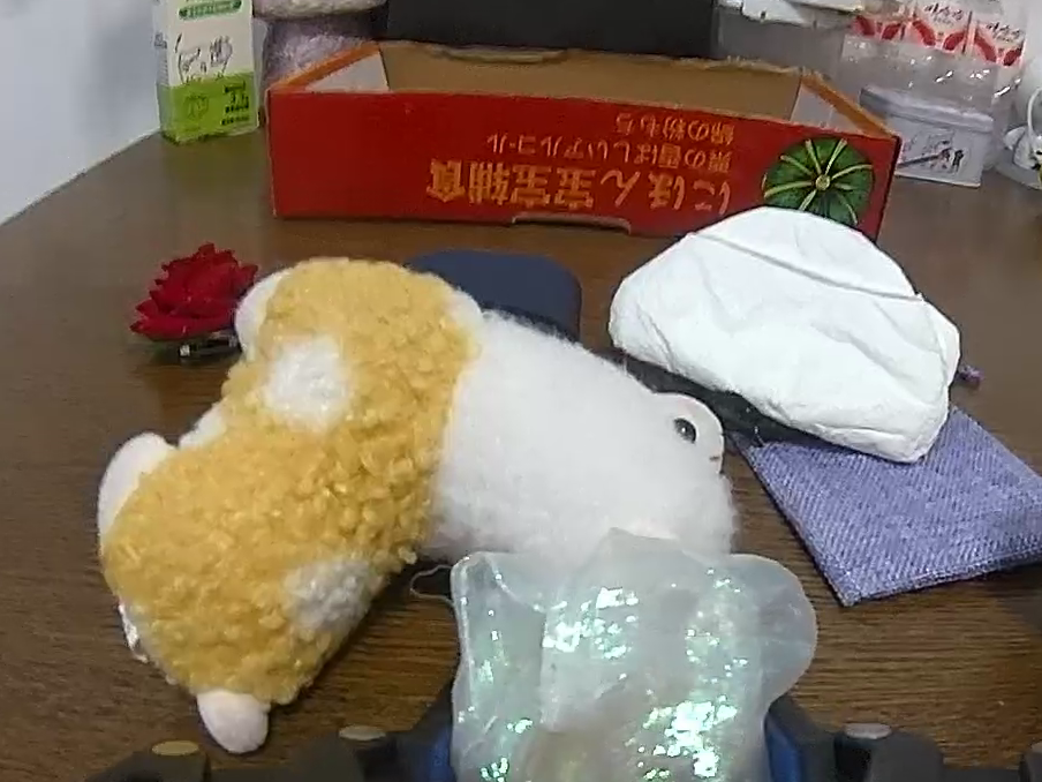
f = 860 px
Tell which is farther away: the crumpled iridescent plastic bag or the white pouch @ <785, 339>. Reply in plain English. Answer: The white pouch sits farther back.
Which is nearer to us in this shot, the dark blue case or the milk carton? Reply in plain English. Answer: It looks like the dark blue case is nearer.
gripper aperture needed for the white pouch @ <785, 339>? Reply in plain English. Answer: Best guess: 10.4 cm.
